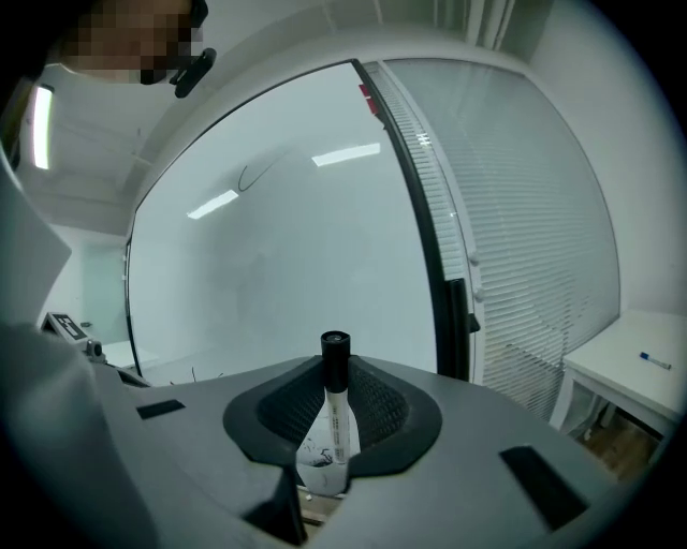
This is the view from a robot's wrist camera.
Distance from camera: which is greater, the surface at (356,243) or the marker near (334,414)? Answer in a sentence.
Of the surface at (356,243) and the marker near (334,414), the one farther from the camera is the surface at (356,243).
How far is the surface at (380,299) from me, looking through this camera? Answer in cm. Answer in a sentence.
The z-distance from the camera to the surface at (380,299) is 18.0 cm.
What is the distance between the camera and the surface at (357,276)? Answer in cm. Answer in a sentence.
The surface at (357,276) sits 18.7 cm from the camera.
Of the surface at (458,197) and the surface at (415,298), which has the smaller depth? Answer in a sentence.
Of the surface at (458,197) and the surface at (415,298), nearest the camera position is the surface at (415,298).
